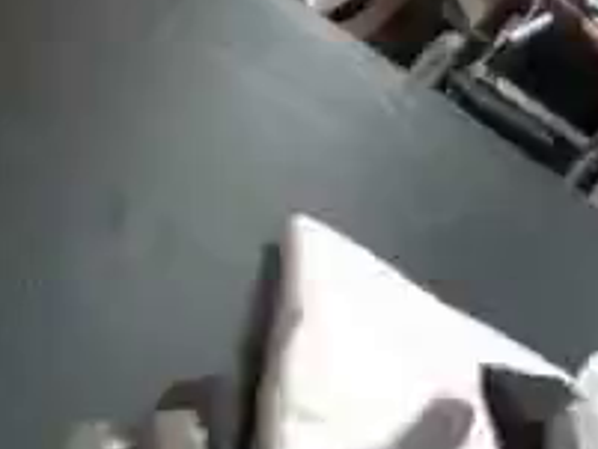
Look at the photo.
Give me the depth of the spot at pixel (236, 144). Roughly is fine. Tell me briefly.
The spot at pixel (236, 144) has a depth from the camera of 37 centimeters.
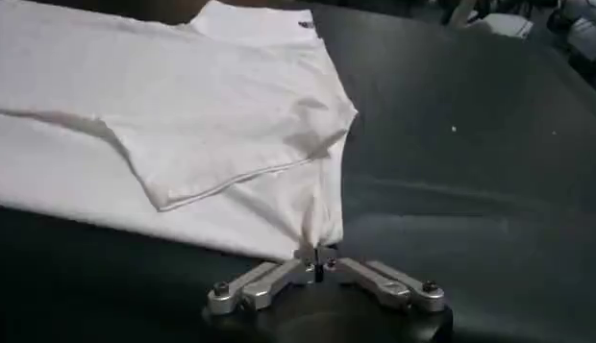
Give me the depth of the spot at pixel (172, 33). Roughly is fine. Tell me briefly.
The spot at pixel (172, 33) has a depth from the camera of 42 centimeters.
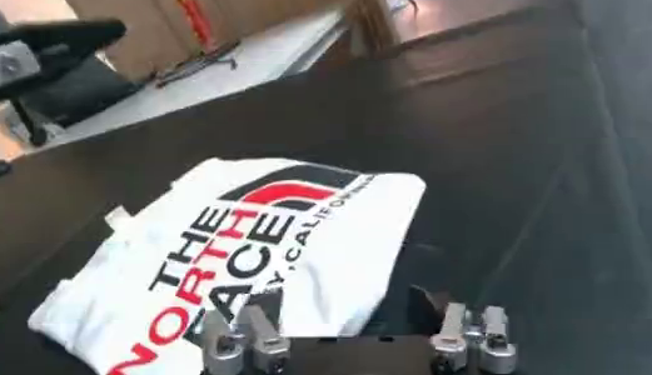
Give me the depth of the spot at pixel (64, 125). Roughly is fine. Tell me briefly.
The spot at pixel (64, 125) has a depth from the camera of 167 centimeters.
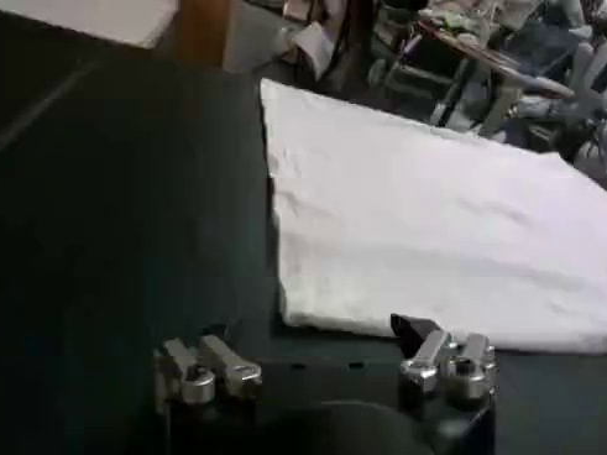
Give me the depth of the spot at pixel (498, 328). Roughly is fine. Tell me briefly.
The spot at pixel (498, 328) has a depth from the camera of 32 centimeters.
